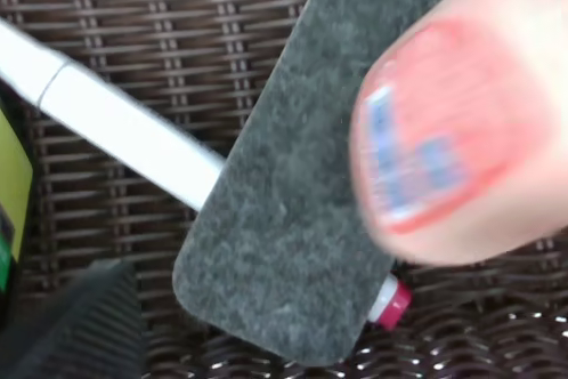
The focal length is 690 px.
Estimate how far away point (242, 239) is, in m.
0.177
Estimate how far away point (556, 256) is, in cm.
20.8
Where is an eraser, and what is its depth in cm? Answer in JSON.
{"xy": [309, 162], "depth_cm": 17.9}
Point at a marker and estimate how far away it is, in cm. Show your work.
Location: (115, 118)
Edges: (73, 132), (105, 82)
Apparent span = √((105 − 73)² + (132 − 82)²) = 59 px
Physical span ≈ 1.6 cm
Depth = focal length × physical span ÷ apparent span = 690 × 1.6 ÷ 59 = 18.7 cm
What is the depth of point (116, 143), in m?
0.191
